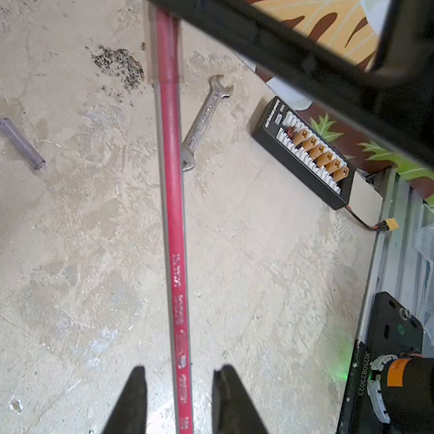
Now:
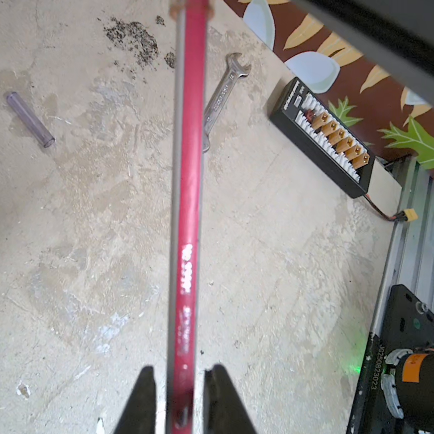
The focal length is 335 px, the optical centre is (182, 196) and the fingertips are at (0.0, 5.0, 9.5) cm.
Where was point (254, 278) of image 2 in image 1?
[240, 290]
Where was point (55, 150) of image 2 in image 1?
[46, 172]
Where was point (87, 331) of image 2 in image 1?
[77, 346]
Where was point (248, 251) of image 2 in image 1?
[234, 264]
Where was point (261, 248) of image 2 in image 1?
[246, 260]
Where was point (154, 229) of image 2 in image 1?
[142, 245]
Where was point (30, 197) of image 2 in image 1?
[21, 218]
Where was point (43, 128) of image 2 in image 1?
[34, 151]
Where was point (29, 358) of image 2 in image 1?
[21, 373]
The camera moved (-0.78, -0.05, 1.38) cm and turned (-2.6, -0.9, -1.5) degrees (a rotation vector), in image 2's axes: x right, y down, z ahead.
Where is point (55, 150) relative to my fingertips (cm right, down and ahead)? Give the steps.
Same point in image 1: (46, 172)
Lens distortion: small
Corrected for the turn = (46, 172) rotated by (2.6, 0.9, 1.5) degrees = (52, 153)
Parallax in x = 52 - 55 = -3 px, too small to triangulate
Estimated depth ≈ 26.9 cm
Right of the camera ≈ -10.1 cm
Down from the camera ≈ -3.5 cm
Offset = (right, down, depth) - fingertips = (-10.1, -3.5, 26.9) - (0.0, 5.0, 9.5) = (-10.1, -8.5, 17.4) cm
Between the fingers? no
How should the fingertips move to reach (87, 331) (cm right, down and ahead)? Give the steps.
Same point in image 1: (77, 346)
Lens distortion: small
Corrected for the turn = (77, 346) rotated by (2.6, 0.9, 1.5) degrees = (81, 325)
Parallax in x = 81 - 87 = -6 px, too small to triangulate
Estimated depth ≈ 23.6 cm
Right of the camera ≈ -6.7 cm
Down from the camera ≈ 8.9 cm
Offset = (right, down, depth) - fingertips = (-6.7, 8.9, 23.6) - (0.0, 5.0, 9.5) = (-6.7, 3.9, 14.1) cm
Between the fingers? no
